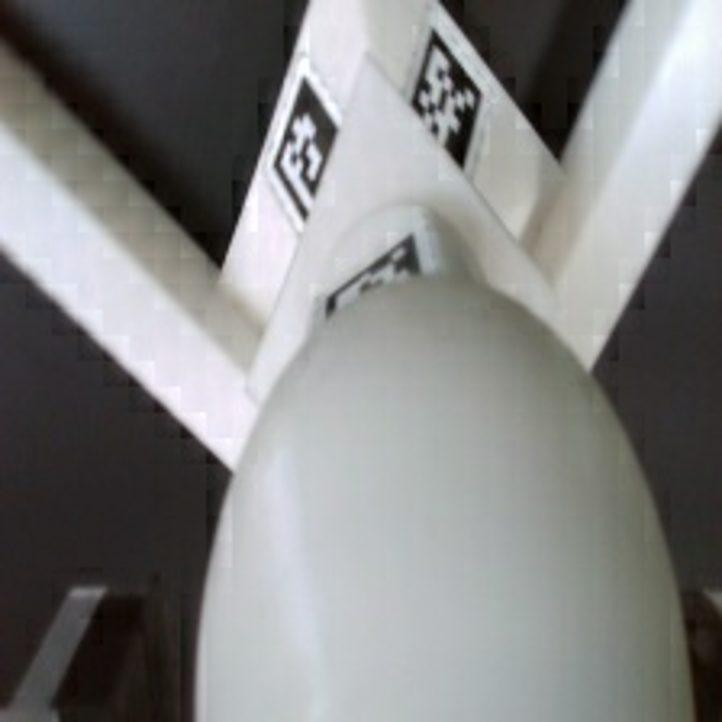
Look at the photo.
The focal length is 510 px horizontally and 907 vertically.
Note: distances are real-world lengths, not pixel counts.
Distance between the point at column 33, row 230 and the point at column 249, row 227 please
6.2 cm

I'm trying to figure out how much farther back the point at column 33, row 230 is than the point at column 491, row 243. Any idea?
2.9 cm

What is the true 3D distance from the point at column 178, row 394 to the point at column 391, row 481?
12.8 cm

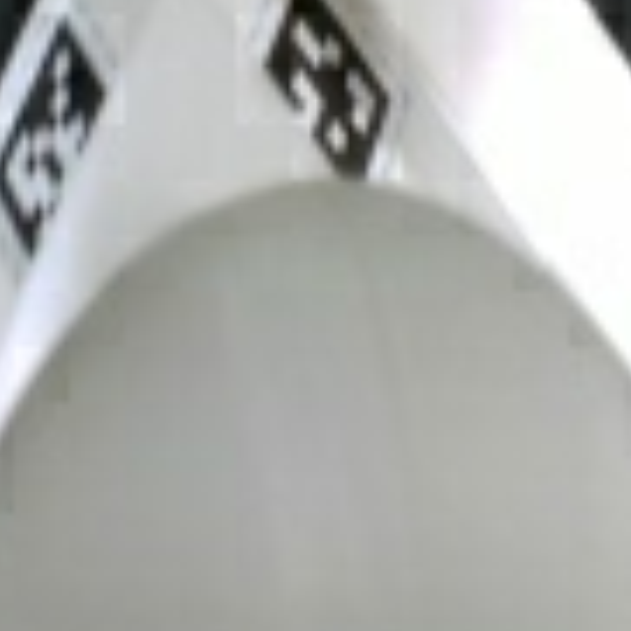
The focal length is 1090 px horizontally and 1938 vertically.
Distance between the point at column 551, row 107 and the point at column 523, row 114 please
0.4 cm

What is the true 3D distance from the point at column 10, row 72 to the point at column 592, row 45?
9.5 cm

